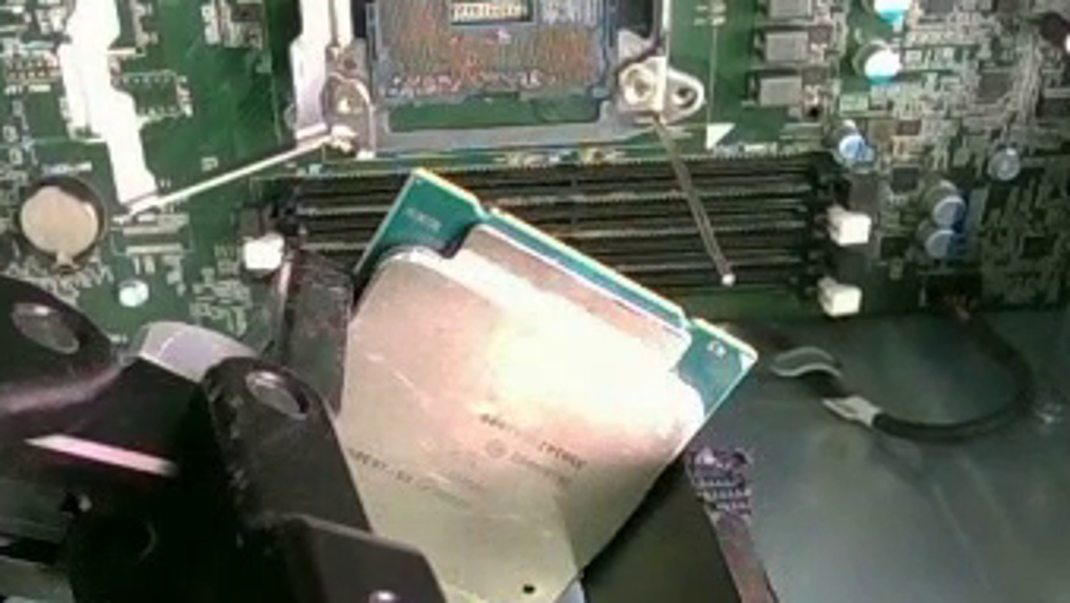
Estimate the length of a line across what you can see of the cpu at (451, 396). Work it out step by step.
Actual size ≈ 4.0 cm
Endpoints: (348, 338), (639, 503)
Size in pixels = √((639 − 348)² + (503 − 338)²) = 335 px
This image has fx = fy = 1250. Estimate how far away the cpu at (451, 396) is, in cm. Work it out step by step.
Depth = focal length × actual size / size in pixels = 1250 × 4.0 / 335 = 14.9 cm
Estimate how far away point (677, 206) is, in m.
0.32
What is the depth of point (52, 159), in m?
0.32
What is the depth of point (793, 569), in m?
0.26
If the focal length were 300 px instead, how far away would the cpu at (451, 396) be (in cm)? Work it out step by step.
Depth = focal length × actual size / size in pixels = 300 × 4.0 / 335 = 3.6 cm
